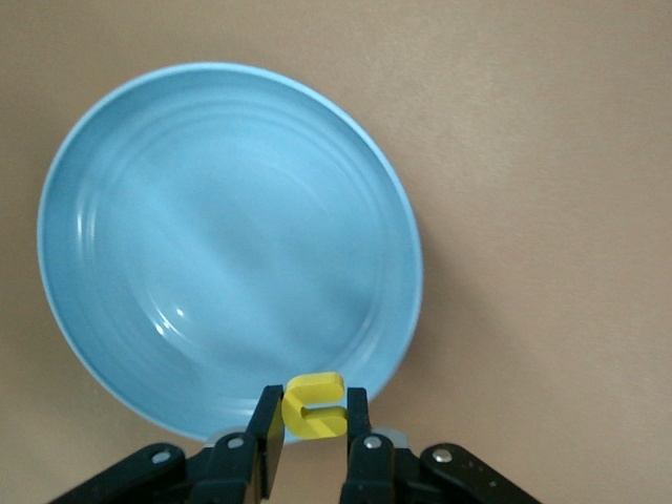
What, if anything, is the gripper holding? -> A small yellow curved object
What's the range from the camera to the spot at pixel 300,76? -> 19.9 cm
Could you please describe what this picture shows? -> The picture shows a round blue plate on a plain tan surface, with a black two-fingered gripper holding a small yellow curved object near the plate's edge.
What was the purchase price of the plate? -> The price of the plate cannot be determined from the photo.
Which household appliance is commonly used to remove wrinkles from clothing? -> A clothes iron
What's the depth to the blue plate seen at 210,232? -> 21.5 cm
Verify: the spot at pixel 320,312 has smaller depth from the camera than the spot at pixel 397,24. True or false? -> False
